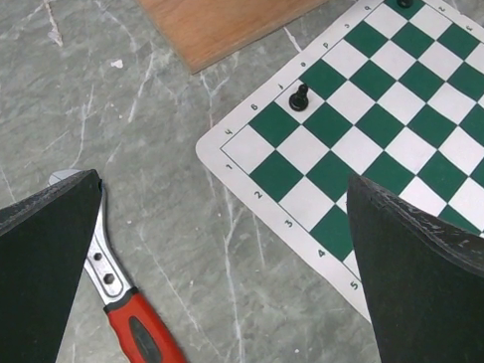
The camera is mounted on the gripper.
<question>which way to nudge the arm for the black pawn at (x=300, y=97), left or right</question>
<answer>right</answer>
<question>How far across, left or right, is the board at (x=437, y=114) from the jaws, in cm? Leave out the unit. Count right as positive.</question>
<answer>+20.3</answer>
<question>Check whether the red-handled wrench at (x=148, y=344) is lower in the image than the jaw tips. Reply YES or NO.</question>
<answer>YES.</answer>
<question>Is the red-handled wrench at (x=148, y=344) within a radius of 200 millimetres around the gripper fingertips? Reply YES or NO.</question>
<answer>NO.</answer>
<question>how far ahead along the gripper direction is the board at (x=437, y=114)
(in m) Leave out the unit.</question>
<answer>0.206</answer>
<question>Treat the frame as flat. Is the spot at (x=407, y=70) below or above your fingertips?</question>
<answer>Above.</answer>
